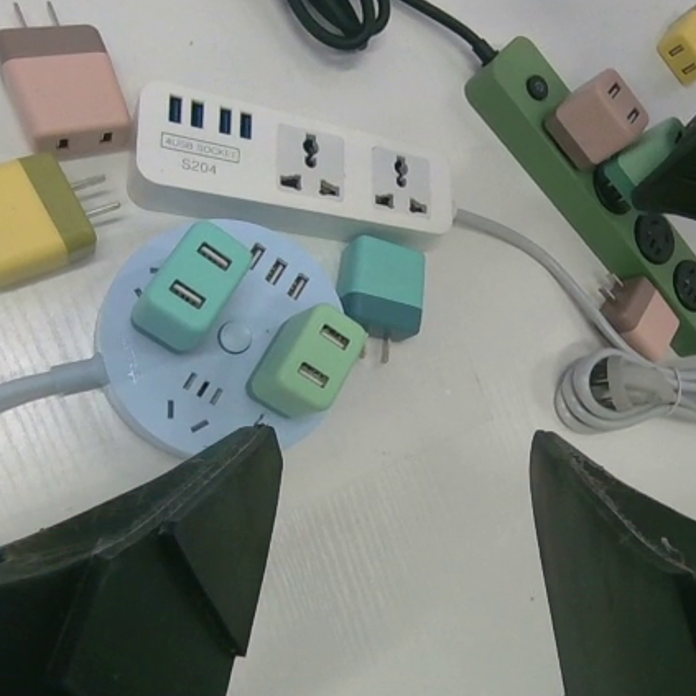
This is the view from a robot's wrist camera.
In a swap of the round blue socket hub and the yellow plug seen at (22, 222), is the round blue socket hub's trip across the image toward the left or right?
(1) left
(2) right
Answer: 1
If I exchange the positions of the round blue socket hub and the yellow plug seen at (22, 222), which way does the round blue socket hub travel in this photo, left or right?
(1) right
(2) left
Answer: 2
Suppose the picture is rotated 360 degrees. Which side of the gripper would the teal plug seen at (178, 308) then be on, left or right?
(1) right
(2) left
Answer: 2
